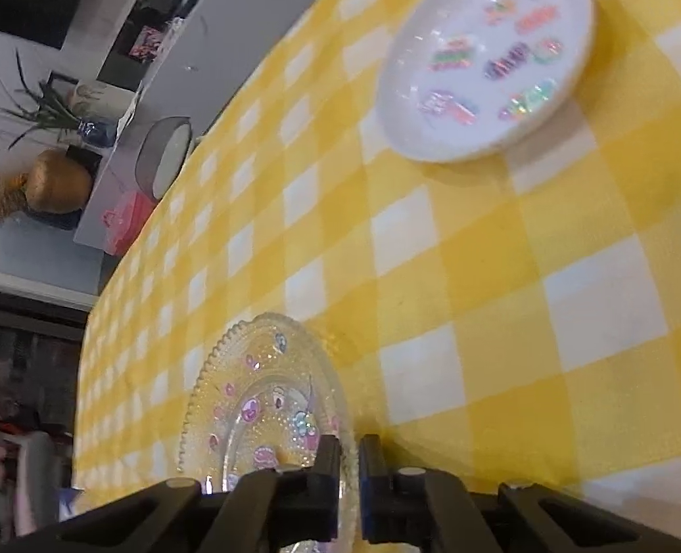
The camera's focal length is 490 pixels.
far object the green plant seen at (42, 108) vs the golden vase seen at (56, 184) = golden vase
which farther point (222, 478) vs the tablecloth seen at (656, 294) = point (222, 478)
distance from camera to point (572, 456) (mm) = 104
true distance point (208, 213) to the golden vase seen at (56, 184) (mm) = 2113
estimated 3D distance, point (177, 328) to the green plant seen at (42, 108) (mm) = 1974
point (148, 251) camera distance (mm) = 457
